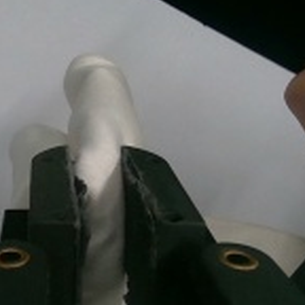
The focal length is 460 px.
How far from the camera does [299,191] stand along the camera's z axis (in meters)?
0.352

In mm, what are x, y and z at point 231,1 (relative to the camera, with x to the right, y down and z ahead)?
(121, -241, 774)

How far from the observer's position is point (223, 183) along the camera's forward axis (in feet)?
1.065

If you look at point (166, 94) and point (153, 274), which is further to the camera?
point (166, 94)

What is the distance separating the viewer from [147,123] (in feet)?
1.089

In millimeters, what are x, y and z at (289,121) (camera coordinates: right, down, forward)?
(107, -25, 402)

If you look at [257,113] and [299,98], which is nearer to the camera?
[299,98]

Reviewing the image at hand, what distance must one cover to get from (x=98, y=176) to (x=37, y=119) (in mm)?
216

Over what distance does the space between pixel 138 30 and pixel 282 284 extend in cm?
36.0

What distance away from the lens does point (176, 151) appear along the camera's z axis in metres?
0.326

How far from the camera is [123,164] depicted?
0.091 meters

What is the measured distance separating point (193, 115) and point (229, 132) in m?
0.030

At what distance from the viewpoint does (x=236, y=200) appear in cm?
32.0

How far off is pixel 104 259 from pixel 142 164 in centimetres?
1.9

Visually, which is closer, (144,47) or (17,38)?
(17,38)

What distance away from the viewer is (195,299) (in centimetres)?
7.1

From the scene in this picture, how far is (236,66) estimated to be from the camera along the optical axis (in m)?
0.425
